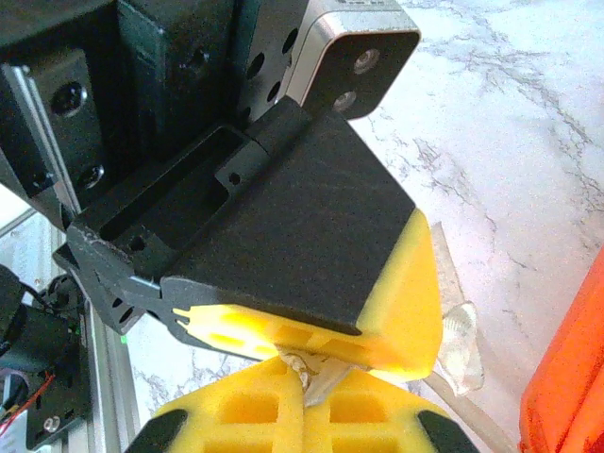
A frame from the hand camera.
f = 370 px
Query: Range to point (294, 253)?
[a] 7.1cm
[b] 14.1cm
Result: a
Query: Is distance camera to point (374, 372) smaller than 10cm?
[a] Yes
[b] No
Result: a
Query: From the camera, how far is point (211, 326)?
[a] 4.2cm
[b] 8.1cm
Result: b
Query: For this image, determine the depth of point (505, 65).
[a] 39.1cm
[b] 64.9cm
Result: a
Query: Estimate depth: point (492, 223).
[a] 30.7cm
[b] 14.1cm
Result: a
Query: What's the depth of point (42, 426) in this frame?
[a] 62.8cm
[b] 36.1cm
[c] 20.7cm
Result: b
